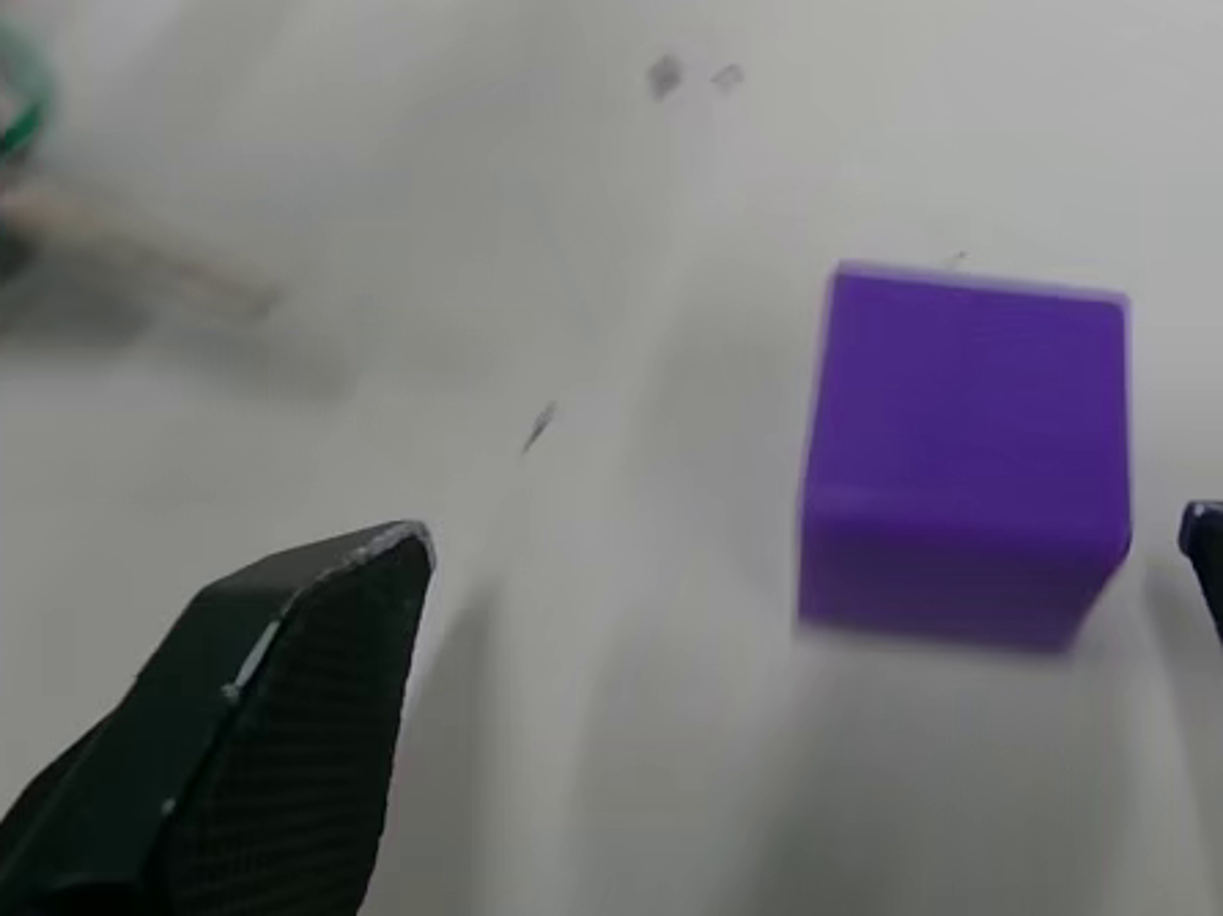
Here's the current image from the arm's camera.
1. For a two-finger grasp, how wide is the purple block seen at <966, 453>? Say it as you would aloud.
Three centimetres
2. If I'm looking through this camera, how far away is the purple block seen at <966, 453>? Say it as you would aloud.
Nine centimetres
